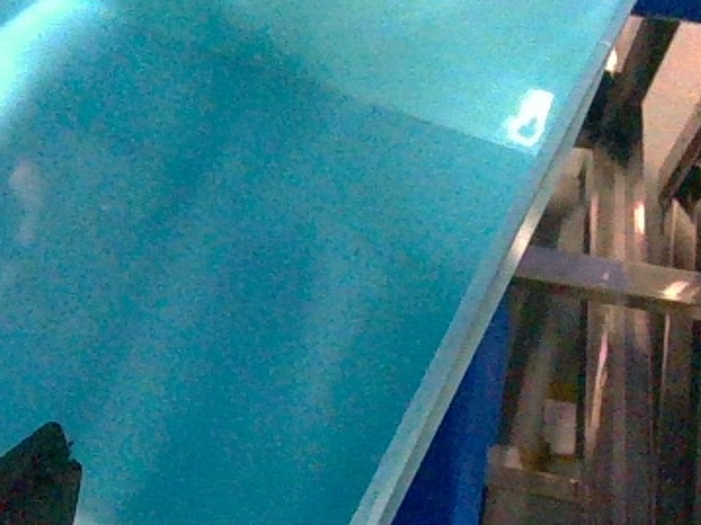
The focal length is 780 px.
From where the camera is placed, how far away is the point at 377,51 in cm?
35.1

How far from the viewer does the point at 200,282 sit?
0.317 m

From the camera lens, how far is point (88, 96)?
0.384 m

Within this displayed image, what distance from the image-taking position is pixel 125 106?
0.381 metres

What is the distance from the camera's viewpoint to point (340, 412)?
0.928 ft

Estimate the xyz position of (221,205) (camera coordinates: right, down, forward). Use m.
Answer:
(-0.057, -0.025, 0.344)

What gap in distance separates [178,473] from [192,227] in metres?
0.112

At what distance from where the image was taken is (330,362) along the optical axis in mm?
295

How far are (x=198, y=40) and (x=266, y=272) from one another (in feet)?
0.490

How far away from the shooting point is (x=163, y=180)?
0.355m

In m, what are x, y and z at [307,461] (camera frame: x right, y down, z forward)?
(-0.015, 0.070, 0.272)

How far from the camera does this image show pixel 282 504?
262 mm

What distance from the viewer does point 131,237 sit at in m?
0.332

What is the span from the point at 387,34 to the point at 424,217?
0.267ft

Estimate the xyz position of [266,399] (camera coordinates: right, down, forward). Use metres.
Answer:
(-0.031, 0.050, 0.286)

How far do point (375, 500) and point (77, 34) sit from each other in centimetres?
34.7

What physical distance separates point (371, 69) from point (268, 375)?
0.153 m

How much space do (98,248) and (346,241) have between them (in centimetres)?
10.3
